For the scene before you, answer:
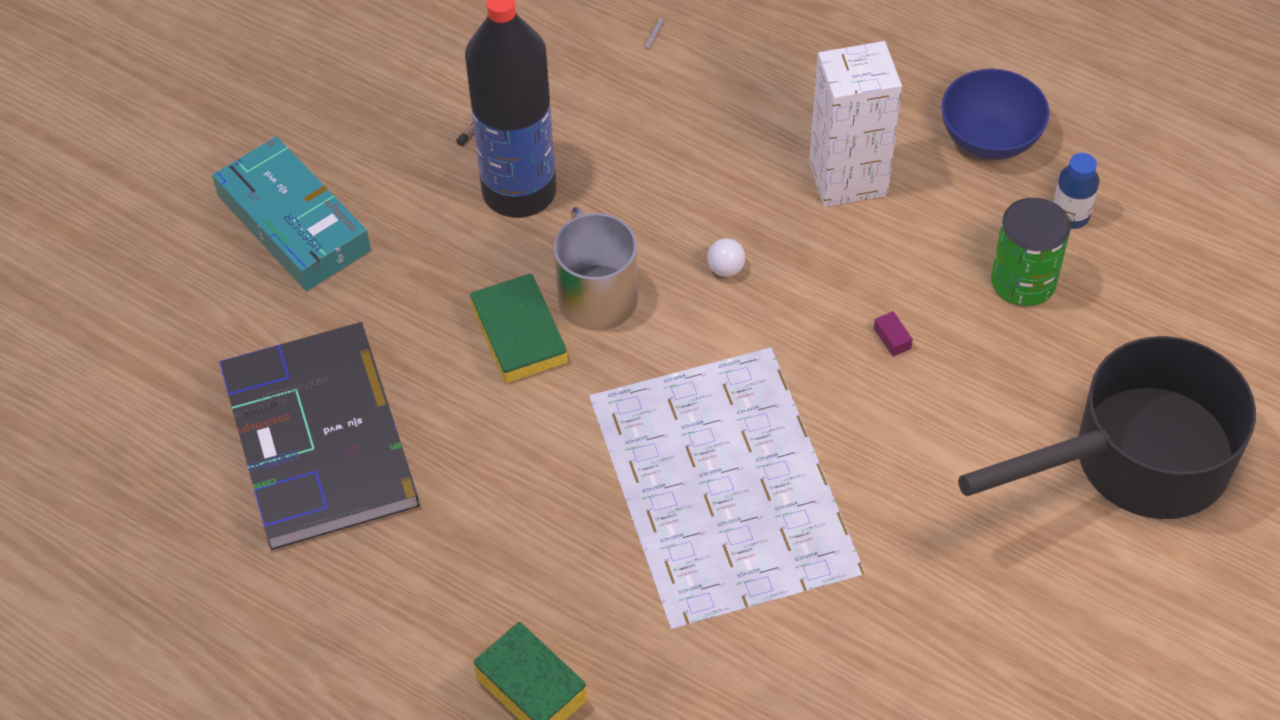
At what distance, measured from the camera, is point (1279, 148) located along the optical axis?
8.176 ft

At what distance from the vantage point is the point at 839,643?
2139 mm

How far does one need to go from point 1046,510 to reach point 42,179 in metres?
1.22

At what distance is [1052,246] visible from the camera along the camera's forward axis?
7.484 feet

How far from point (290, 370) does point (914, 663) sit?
2.432ft

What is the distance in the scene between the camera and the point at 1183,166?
8.133ft

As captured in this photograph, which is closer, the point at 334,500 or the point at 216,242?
the point at 334,500

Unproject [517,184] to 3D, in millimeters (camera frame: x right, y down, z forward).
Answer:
(-139, -199, 2400)

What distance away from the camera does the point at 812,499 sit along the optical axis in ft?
7.33

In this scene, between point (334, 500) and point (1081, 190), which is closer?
point (334, 500)

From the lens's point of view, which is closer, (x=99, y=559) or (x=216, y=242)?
(x=99, y=559)

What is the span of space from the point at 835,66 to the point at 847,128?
0.234 feet

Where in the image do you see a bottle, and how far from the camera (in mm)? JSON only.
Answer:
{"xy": [1078, 189], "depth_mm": 2375}

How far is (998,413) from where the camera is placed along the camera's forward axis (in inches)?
90.18

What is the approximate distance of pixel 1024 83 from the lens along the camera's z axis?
2.50 m

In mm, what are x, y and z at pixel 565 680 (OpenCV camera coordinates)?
(-73, 314, 2078)

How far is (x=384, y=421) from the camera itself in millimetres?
2269

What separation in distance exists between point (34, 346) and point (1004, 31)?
1.21 meters

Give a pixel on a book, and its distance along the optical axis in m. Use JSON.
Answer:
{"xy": [318, 435], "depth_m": 2.260}
